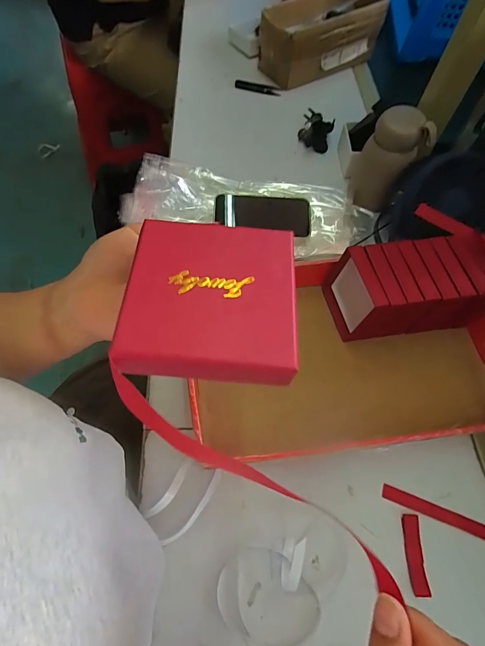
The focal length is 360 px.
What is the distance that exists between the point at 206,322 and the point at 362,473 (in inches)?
13.11

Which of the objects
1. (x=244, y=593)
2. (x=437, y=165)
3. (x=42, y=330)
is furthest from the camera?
(x=437, y=165)

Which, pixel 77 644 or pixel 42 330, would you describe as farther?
pixel 42 330

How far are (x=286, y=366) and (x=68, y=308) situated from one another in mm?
163

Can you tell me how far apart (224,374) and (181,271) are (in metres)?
0.059

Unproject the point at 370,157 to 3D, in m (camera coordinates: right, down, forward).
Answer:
(0.203, -0.264, 0.575)

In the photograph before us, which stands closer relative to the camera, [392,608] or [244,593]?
[392,608]

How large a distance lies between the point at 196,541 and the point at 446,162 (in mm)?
551

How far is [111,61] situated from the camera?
1187 mm

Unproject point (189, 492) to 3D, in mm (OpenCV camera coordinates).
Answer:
(-59, 188, 393)

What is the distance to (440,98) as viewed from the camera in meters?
0.544

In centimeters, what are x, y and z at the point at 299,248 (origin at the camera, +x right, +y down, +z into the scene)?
(8.7, -11.6, 55.7)

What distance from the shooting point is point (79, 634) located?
0.588 ft

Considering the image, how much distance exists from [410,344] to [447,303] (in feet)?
0.285

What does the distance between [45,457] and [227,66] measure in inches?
36.52

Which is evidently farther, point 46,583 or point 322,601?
point 322,601

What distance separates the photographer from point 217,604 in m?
0.350

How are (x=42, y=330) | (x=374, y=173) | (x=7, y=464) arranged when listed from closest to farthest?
(x=7, y=464) < (x=42, y=330) < (x=374, y=173)

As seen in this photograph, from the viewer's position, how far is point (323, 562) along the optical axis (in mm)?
373

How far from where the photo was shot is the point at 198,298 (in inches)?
7.20

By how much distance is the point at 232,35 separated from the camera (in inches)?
34.70

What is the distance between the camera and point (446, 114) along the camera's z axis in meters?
0.559

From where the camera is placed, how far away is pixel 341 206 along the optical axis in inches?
22.53
